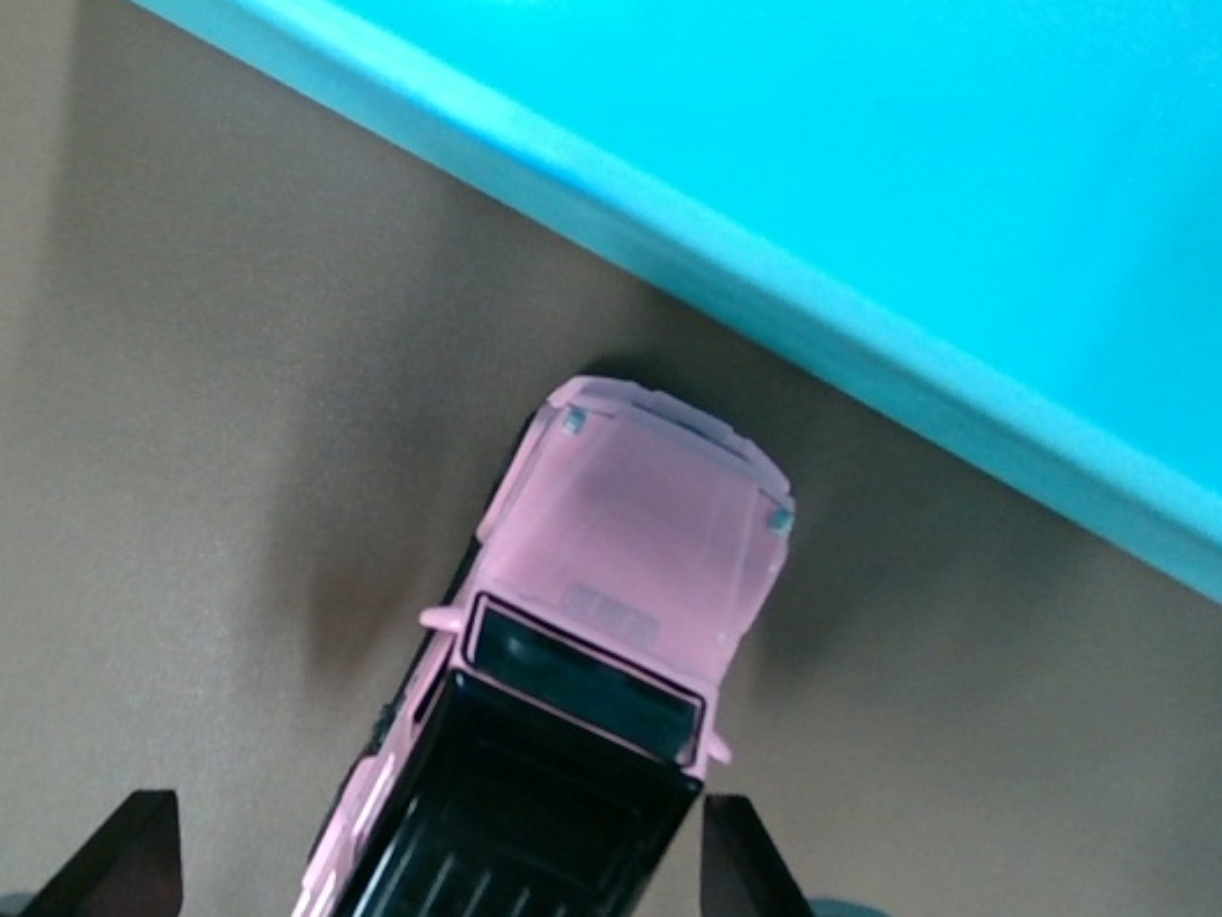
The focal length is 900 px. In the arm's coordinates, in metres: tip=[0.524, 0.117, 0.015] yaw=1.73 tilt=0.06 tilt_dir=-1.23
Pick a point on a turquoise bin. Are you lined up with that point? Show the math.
Turquoise bin: at (936, 160)
Where the gripper would land: (448, 813)
Error right in the image ≈ 0.090 m
Error up in the image ≈ 0.116 m
Image right, in the arm's axes = (cos(yaw), sin(yaw)) = (cos(1.73), sin(1.73)) = (-0.159, 0.987)
Image up, in the arm's axes = (-sin(yaw), cos(yaw)) = (-0.987, -0.159)
Move = error right × image right + error up × image up = 0.090 × (-0.159, 0.987) + 0.116 × (-0.987, -0.159) = (-0.129, 0.070) m
New position = tip + move = (0.524, 0.117) + (-0.129, 0.070) = (0.395, 0.187) m
Distance to move = √((-0.129)² + 0.070²) = 0.147 m
Lined up (within 0.02 m)? 0.147 ≥ 0.02, so no
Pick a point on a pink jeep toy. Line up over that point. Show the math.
Pink jeep toy: at (514, 802)
Where the gripper would land: (448, 813)
Error right in the image ≈ 0.014 m
Error up in the image ≈ 0.016 m
Image right, in the arm's axes = (cos(yaw), sin(yaw)) = (cos(1.73), sin(1.73)) = (-0.159, 0.987)
Image up, in the arm's axes = (-sin(yaw), cos(yaw)) = (-0.987, -0.159)
Move = error right × image right + error up × image up = 0.014 × (-0.159, 0.987) + 0.016 × (-0.987, -0.159) = (-0.018, 0.011) m
New position = tip + move = (0.524, 0.117) + (-0.018, 0.011) = (0.506, 0.128) m
Distance to move = √((-0.018)² + 0.011²) = 0.021 m
Already lined up (within 0.02 m)? 0.021 ≥ 0.02, so no
